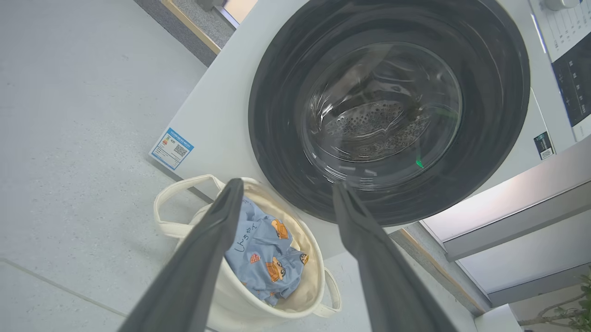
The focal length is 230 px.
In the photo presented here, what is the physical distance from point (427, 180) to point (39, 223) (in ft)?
2.429

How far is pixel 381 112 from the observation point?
0.472m

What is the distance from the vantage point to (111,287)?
1.319 ft

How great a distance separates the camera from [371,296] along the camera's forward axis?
6.7 centimetres

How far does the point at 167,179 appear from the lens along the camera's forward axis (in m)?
0.605

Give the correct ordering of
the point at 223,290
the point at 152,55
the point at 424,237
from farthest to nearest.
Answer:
1. the point at 424,237
2. the point at 152,55
3. the point at 223,290

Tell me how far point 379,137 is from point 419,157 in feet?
0.312

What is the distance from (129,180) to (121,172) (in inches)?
1.06

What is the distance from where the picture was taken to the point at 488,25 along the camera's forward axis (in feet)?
1.006

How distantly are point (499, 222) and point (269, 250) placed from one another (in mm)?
2059

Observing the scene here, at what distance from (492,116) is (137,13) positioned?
50.41 inches

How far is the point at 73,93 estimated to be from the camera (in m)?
0.554

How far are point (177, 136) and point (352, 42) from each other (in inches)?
16.57

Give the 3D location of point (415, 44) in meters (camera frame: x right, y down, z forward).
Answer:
(0.201, -0.190, 0.372)

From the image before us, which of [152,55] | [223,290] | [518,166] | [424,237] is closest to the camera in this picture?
[223,290]

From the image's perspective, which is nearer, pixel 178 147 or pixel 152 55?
pixel 178 147

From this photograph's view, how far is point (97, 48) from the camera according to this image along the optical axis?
69.0 centimetres

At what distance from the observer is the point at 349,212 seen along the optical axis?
0.085m

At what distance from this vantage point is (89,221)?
0.433 meters

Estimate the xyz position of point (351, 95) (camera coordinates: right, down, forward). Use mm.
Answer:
(115, -128, 457)

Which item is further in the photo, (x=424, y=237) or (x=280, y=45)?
(x=424, y=237)

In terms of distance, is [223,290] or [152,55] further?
[152,55]

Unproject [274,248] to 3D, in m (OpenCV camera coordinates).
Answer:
(-0.040, 0.187, 0.479)
